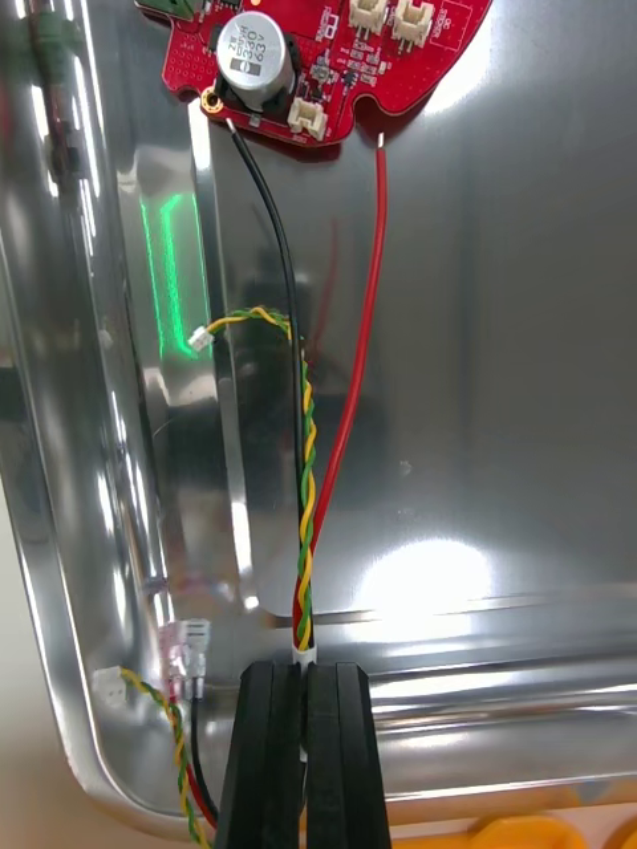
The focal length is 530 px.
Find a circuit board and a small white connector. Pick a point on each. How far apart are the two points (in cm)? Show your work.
Circuit board: at (335, 63), depth: about 12.7 cm
Small white connector: at (312, 120), depth: about 12.8 cm
Difference across the image: about 1.5 cm
Depth difference = 12.8 - 12.7 = 0.1 cm
Distance = sqrt(difference across the image^2 + depth difference^2) = sqrt(1.5^2 + 0.1^2) = 1.5 cm
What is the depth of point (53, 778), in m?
0.186
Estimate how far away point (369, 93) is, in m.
0.128
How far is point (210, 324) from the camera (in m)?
0.151
